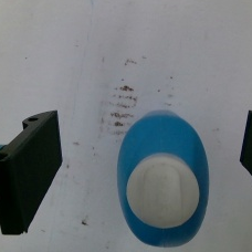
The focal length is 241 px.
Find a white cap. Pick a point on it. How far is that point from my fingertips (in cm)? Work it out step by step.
Where the fingertips would meet: pixel (150, 135), depth ~ 11.4 cm
White cap: pixel (162, 190), depth ~ 10.1 cm
Ahead = object depth - fingertip depth = 10.1 - 11.4 = -1.3 cm
Right of the fingertips ~ 0.4 cm
Down from the fingertips ~ 2.3 cm
Distance = sqrt(ahead**2 + right**2 + down**2) = sqrt((-1.3)**2 + 0.4**2 + 2.3**2) = 2.7 cm
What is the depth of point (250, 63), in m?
0.28
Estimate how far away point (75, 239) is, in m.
0.31
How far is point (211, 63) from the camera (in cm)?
28.7
